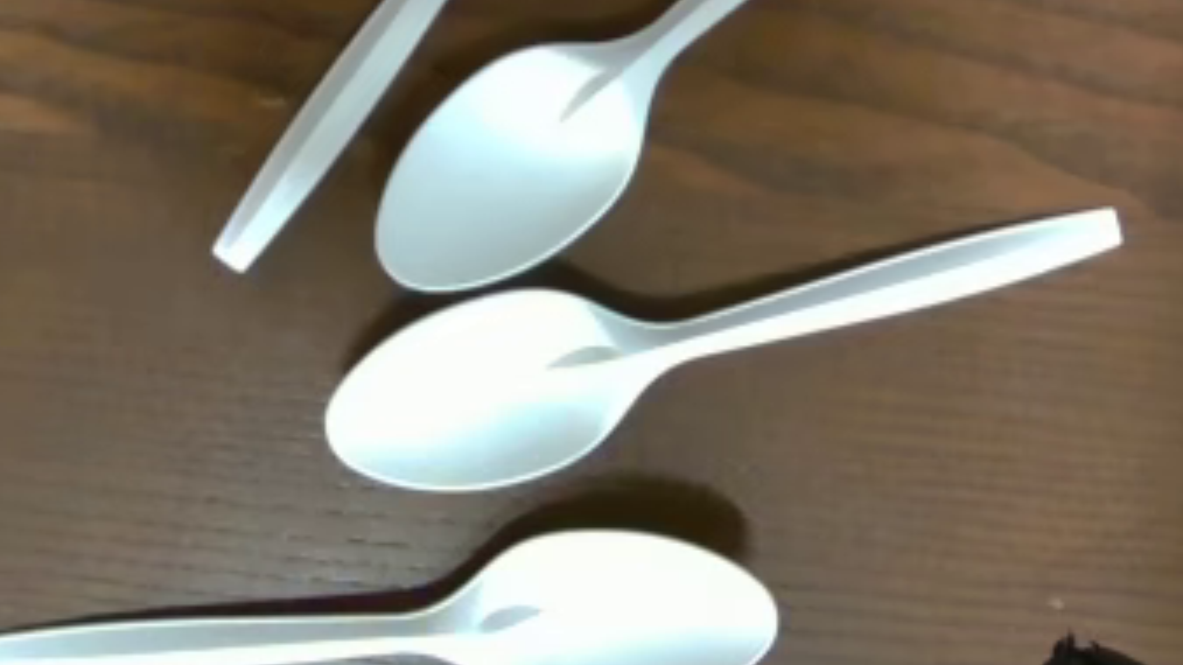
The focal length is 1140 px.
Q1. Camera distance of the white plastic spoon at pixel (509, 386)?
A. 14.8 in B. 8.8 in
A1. B. 8.8 in

